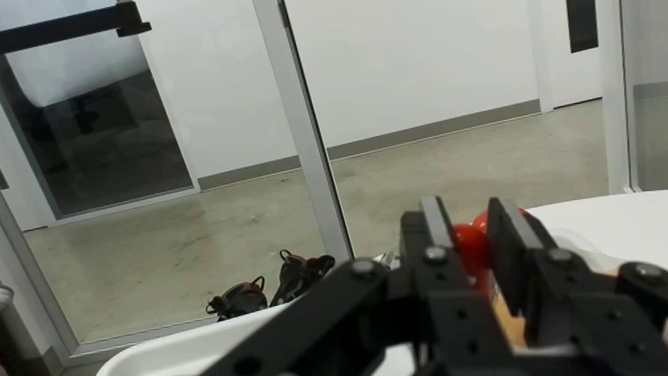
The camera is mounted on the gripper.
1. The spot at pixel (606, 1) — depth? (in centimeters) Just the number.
114.1
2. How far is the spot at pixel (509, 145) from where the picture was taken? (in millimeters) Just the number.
2455
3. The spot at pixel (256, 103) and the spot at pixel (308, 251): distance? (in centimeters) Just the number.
93.6
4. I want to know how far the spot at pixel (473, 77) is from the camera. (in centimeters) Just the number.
263.4
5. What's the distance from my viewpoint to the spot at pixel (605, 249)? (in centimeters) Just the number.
46.0
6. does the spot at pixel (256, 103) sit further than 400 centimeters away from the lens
no
